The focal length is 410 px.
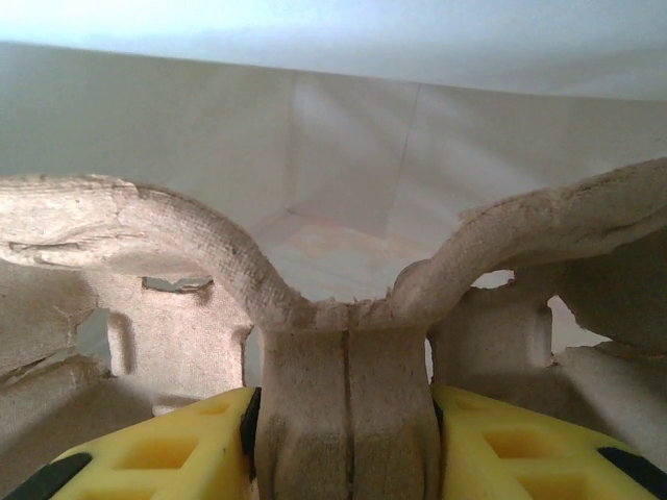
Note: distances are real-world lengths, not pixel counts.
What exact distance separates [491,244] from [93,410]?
4.46 inches

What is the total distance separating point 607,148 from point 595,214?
19.7 centimetres

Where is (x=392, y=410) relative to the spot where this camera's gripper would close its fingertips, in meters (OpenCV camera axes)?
(0.008, -0.008, -0.024)

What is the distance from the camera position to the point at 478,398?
0.080 meters

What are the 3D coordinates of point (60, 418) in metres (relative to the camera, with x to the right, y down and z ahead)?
(-0.073, 0.045, 0.107)

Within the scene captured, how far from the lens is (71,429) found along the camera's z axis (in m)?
0.109

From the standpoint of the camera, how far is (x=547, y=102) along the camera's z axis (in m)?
0.228

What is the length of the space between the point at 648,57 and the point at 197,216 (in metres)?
0.257

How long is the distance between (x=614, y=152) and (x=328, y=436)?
0.241 metres

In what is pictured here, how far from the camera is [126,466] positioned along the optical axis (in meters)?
0.061

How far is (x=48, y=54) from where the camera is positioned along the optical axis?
28.2 cm

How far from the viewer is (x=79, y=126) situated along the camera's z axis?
288 millimetres

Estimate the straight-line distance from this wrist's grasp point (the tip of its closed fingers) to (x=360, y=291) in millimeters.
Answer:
183

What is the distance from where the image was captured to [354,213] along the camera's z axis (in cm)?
26.7

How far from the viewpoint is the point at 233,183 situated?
28.4cm

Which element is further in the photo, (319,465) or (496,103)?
(496,103)

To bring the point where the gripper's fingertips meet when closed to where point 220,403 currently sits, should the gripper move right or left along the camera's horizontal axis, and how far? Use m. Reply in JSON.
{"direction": "left", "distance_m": 0.024}

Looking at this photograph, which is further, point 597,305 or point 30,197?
point 597,305

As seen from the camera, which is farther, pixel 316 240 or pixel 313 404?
pixel 316 240

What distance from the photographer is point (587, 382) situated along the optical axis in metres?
0.097

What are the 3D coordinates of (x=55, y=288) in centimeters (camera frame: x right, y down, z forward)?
(-7.1, 1.0, 10.1)

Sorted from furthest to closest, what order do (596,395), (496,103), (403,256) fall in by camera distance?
(403,256)
(496,103)
(596,395)

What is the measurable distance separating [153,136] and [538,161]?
25.1 cm

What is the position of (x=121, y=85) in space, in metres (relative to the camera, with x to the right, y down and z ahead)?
(-0.149, -0.113, 0.279)

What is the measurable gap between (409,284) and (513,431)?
0.031 meters

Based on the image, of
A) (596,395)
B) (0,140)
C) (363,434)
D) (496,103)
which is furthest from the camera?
(0,140)

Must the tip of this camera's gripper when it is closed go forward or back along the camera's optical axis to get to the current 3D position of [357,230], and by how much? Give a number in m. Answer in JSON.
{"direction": "forward", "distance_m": 0.176}
